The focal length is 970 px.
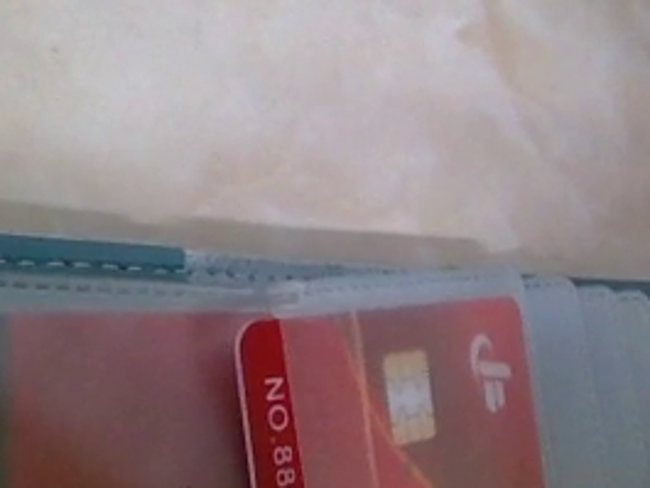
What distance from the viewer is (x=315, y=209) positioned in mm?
129

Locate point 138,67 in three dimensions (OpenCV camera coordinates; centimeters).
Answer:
(-2.2, -2.1, 11.7)

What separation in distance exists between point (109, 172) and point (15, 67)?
0.051 ft

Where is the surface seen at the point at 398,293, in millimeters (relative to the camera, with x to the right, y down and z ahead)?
(9, 6, 124)

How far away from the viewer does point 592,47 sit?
0.175m

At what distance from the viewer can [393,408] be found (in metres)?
0.113

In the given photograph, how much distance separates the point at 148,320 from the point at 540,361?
0.205 ft

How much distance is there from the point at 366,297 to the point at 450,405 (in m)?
0.017

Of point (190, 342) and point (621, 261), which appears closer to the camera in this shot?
point (190, 342)

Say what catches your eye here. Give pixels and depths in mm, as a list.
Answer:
- red credit card [405, 449]: 114 mm

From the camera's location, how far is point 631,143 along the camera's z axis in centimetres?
17.7

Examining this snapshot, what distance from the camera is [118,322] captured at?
107 mm

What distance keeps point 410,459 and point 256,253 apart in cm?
3.2

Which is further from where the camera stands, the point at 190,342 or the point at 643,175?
the point at 643,175

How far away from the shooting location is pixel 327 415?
0.107m

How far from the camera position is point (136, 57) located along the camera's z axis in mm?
117

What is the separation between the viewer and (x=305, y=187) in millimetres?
129

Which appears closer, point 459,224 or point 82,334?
point 82,334
